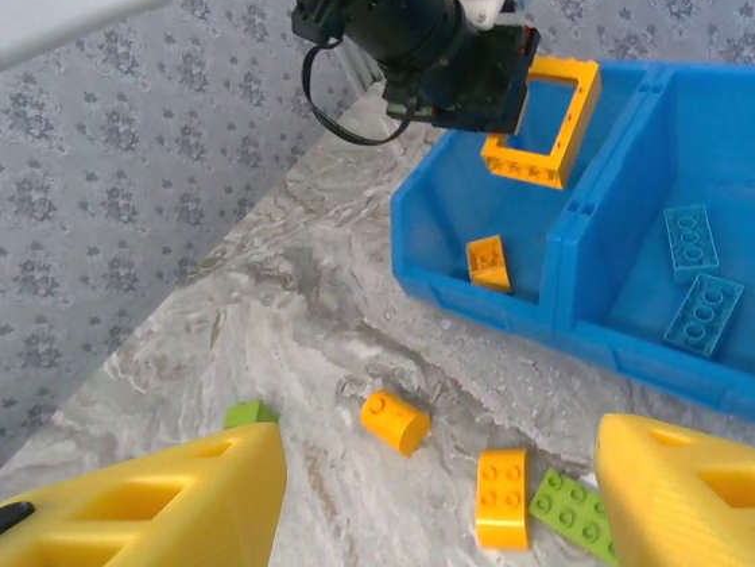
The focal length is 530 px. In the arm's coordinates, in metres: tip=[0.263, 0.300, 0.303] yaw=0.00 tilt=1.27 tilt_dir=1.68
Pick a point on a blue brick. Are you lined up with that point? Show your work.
Blue brick: at (703, 320)
Spot straight below the gripper: below the image
Error right in the image: about 0.109 m
Error up in the image: about 0.183 m
Image right, in the arm's axes = (cos(yaw), sin(yaw)) = (cos(0.00), sin(0.00)) = (1.000, 0.000)
Image up, in the arm's axes = (-sin(yaw), cos(yaw)) = (0.000, 1.000)
Move = error right * image right + error up * image up = 0.109 * (1.000, 0.000) + 0.183 * (0.000, 1.000) = (0.109, 0.183) m
Target = tip + move = (0.263, 0.300) + (0.109, 0.183) = (0.372, 0.483) m
Length of the move = sqrt(0.109^2 + 0.183^2) = 0.213 m
Lined up (within 0.02 m)? 0.213 >= 0.02, so no
